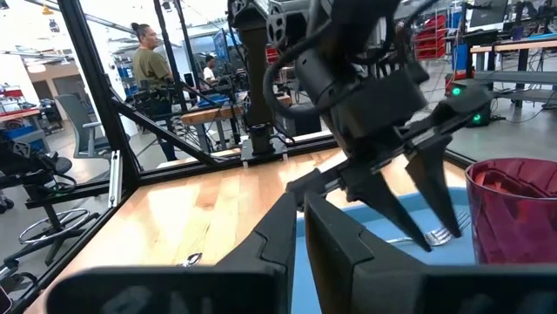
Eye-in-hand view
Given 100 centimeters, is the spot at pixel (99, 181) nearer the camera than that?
yep
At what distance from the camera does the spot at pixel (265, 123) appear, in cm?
about 71.5 centimeters
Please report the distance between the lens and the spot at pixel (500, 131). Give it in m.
about 2.788 meters
